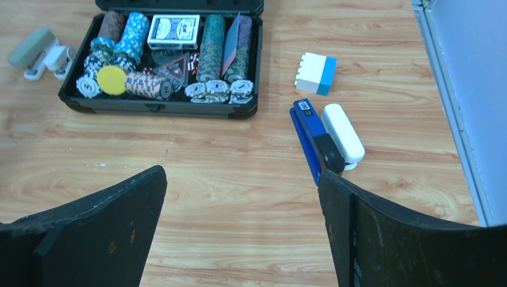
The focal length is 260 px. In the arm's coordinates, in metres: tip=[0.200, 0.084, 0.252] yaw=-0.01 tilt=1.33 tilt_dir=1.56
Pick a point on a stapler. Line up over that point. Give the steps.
Stapler: at (333, 149)
Spot straight below the gripper: (248, 228)
Gap right in the image ≈ 0.119 m
Gap up in the image ≈ 0.099 m
Image right, in the arm's axes = (cos(yaw), sin(yaw)) = (cos(-0.01), sin(-0.01)) = (1.000, -0.010)
Image up, in the arm's axes = (-sin(yaw), cos(yaw)) = (0.010, 1.000)
Move = gap right * image right + gap up * image up = 0.119 * (1.000, -0.010) + 0.099 * (0.010, 1.000) = (0.120, 0.098) m
New position = tip + move = (0.200, 0.084) + (0.120, 0.098) = (0.320, 0.182) m
Distance to move = sqrt(0.120^2 + 0.098^2) = 0.155 m
Already lined up (within 0.02 m)? 0.155 >= 0.02, so no
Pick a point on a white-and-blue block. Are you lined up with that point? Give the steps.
White-and-blue block: at (317, 65)
Spot straight below the gripper: (248, 228)
Gap right in the image ≈ 0.124 m
Gap up in the image ≈ 0.275 m
Image right, in the arm's axes = (cos(yaw), sin(yaw)) = (cos(-0.01), sin(-0.01)) = (1.000, -0.010)
Image up, in the arm's axes = (-sin(yaw), cos(yaw)) = (0.010, 1.000)
Move = gap right * image right + gap up * image up = 0.124 * (1.000, -0.010) + 0.275 * (0.010, 1.000) = (0.127, 0.274) m
New position = tip + move = (0.200, 0.084) + (0.127, 0.274) = (0.327, 0.358) m
Distance to move = sqrt(0.127^2 + 0.274^2) = 0.302 m
Lined up (within 0.02 m)? 0.302 >= 0.02, so no
